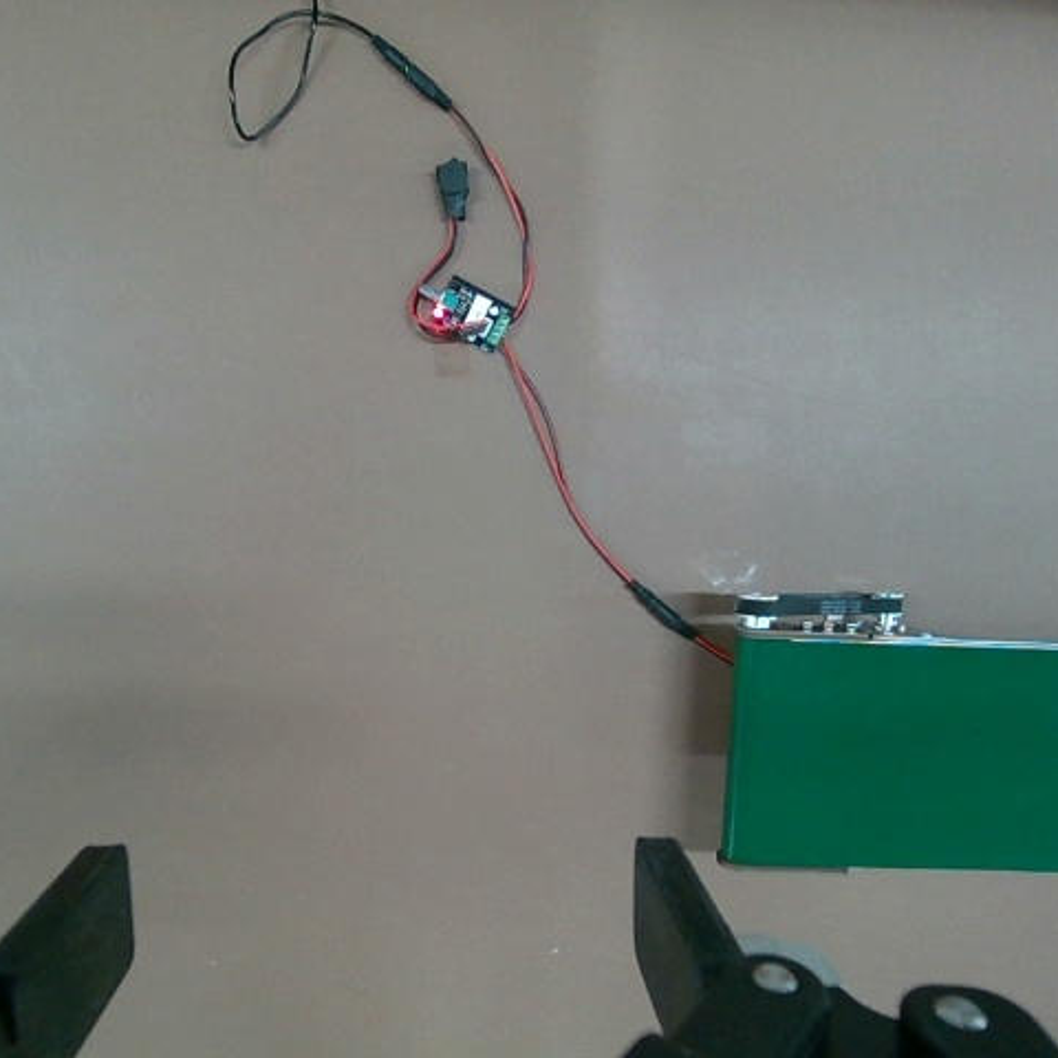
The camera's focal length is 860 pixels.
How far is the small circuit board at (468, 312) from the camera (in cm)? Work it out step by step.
Actual size: about 5.0 cm
Edges: (439, 297), (506, 331)
Apparent size = sqrt((506 - 439)^2 + (331 - 297)^2) = 75 px
Depth = focal length * actual size / apparent size = 860 * 5.0 / 75 = 57.3 cm
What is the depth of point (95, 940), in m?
0.14
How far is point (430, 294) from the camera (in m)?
0.58
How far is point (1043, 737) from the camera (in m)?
0.54
